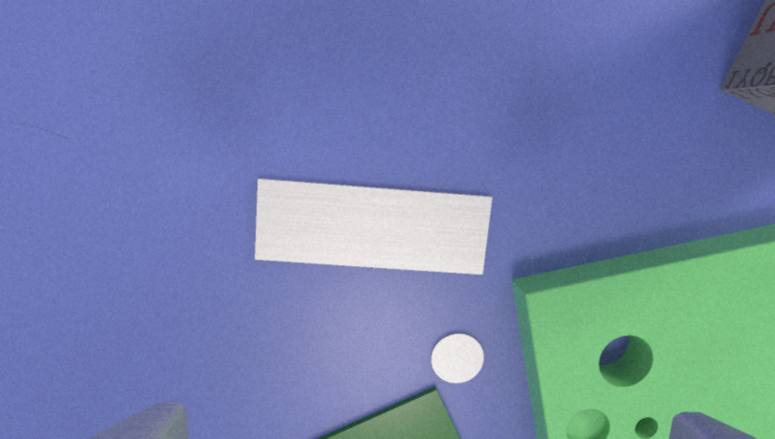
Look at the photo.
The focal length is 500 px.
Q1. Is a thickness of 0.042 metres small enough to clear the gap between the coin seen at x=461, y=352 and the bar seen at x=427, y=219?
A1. Nope.

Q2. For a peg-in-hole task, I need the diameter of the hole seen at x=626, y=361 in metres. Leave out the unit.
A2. 0.024

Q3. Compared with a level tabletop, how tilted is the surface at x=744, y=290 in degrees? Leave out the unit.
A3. 0

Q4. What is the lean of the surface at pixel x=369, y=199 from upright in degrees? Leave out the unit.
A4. 90

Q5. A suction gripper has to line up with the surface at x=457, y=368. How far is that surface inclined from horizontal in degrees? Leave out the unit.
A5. 0

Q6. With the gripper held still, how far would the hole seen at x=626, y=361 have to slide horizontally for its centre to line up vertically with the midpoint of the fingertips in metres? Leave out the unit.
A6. 0.105

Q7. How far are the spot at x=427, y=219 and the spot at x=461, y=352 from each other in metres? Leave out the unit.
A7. 0.064

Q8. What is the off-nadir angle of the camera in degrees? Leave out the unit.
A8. 11

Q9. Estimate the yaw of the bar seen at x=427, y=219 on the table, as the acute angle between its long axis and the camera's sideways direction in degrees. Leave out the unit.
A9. 5

